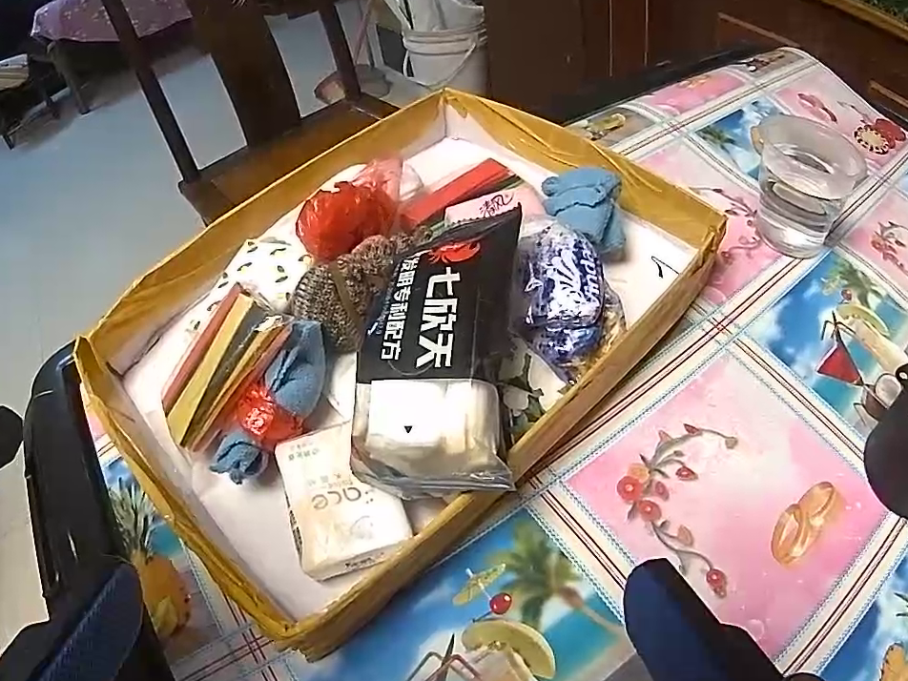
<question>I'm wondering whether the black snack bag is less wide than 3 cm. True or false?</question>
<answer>False</answer>
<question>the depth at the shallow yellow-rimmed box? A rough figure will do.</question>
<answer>25 cm</answer>
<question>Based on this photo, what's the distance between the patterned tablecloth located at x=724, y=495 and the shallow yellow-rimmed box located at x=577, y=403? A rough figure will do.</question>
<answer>9 cm</answer>
